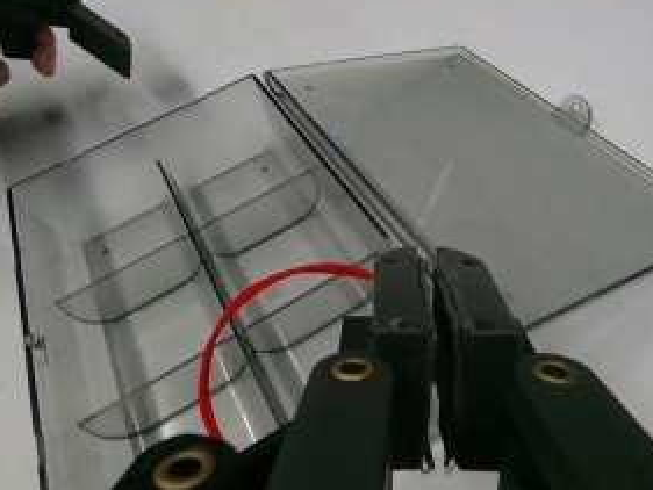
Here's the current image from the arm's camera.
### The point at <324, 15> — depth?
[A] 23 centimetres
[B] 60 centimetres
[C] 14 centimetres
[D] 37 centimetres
[D]

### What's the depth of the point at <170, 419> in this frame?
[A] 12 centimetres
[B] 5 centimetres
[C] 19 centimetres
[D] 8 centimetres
[C]

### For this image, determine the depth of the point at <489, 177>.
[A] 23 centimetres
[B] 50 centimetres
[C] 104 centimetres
[A]

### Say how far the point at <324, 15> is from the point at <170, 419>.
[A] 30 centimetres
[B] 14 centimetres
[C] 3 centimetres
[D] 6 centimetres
[A]

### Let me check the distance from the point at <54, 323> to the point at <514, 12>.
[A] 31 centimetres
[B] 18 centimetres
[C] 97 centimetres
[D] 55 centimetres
[A]

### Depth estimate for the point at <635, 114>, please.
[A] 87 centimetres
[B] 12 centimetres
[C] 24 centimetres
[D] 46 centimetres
[C]

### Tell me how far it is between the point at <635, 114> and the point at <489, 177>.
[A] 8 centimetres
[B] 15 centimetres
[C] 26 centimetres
[A]

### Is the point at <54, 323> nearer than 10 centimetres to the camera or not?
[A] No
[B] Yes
[A]

